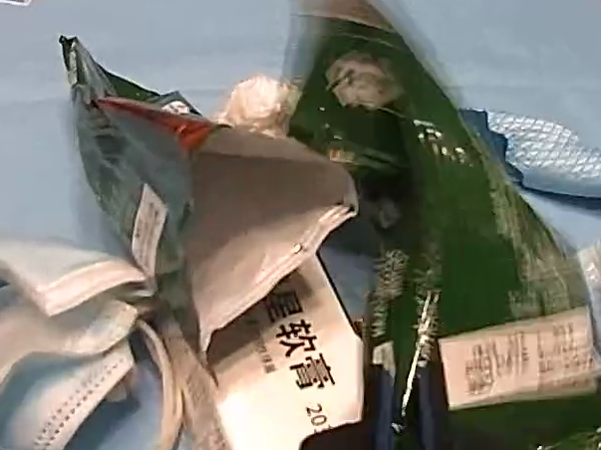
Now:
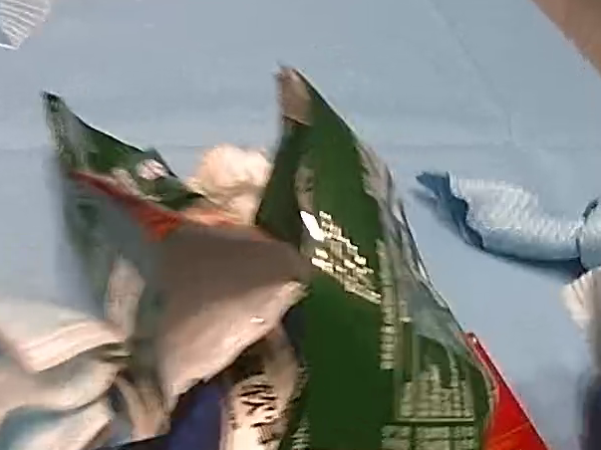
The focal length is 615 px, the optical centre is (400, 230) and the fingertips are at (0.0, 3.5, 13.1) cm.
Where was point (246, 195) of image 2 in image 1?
[278, 127]
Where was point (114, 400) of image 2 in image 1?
[135, 347]
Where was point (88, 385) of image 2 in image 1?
[108, 329]
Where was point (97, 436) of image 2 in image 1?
[118, 385]
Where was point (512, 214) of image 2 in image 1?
[553, 151]
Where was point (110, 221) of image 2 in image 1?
[132, 150]
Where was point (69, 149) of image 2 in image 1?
[87, 85]
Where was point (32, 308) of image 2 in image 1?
[47, 249]
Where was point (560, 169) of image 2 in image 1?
[596, 110]
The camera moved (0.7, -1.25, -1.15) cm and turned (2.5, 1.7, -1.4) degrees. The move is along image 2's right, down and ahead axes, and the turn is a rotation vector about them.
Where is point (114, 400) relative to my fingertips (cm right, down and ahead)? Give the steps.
Same point in image 1: (135, 347)
Lens distortion: too large to triangulate
Depth ≈ 14.4 cm
Right of the camera ≈ -7.5 cm
Down from the camera ≈ 4.5 cm
Offset = (right, down, depth) − fingertips = (-7.5, 4.5, 14.4) − (0.0, 3.5, 13.1) = (-7.5, 1.0, 1.3) cm
Between the fingers? no
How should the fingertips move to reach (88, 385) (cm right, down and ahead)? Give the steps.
Same point in image 1: (108, 329)
Lens distortion: too large to triangulate
Depth ≈ 13.7 cm
Right of the camera ≈ -7.9 cm
Down from the camera ≈ 3.9 cm
Offset = (right, down, depth) − fingertips = (-7.9, 3.9, 13.7) − (0.0, 3.5, 13.1) = (-7.9, 0.4, 0.6) cm
Between the fingers? no
